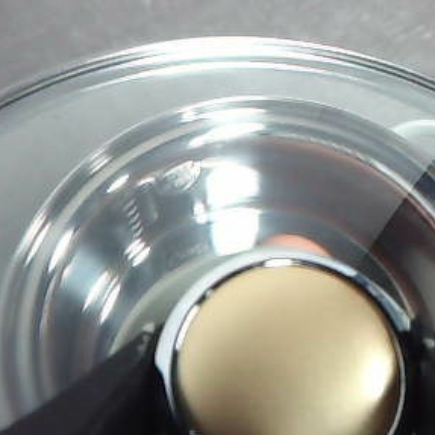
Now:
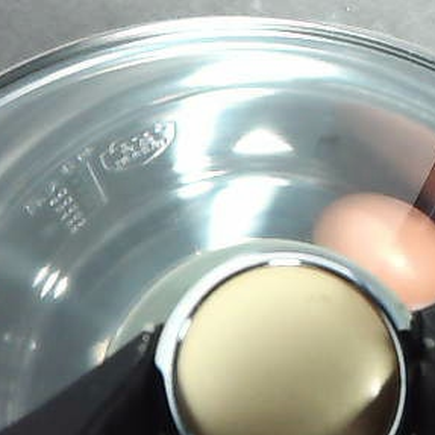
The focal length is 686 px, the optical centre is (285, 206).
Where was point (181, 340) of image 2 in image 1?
moved
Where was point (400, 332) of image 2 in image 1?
on the gripper
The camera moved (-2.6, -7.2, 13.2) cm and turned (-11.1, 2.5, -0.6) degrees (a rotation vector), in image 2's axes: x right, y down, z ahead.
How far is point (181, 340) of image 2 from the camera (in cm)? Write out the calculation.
In image 1: it moved, so can't triangulate
Depth by eye ≈ 11.2 cm
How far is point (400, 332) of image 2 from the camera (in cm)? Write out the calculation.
In image 1: it moves with the camera, so can't triangulate
Depth by eye ≈ 11.6 cm
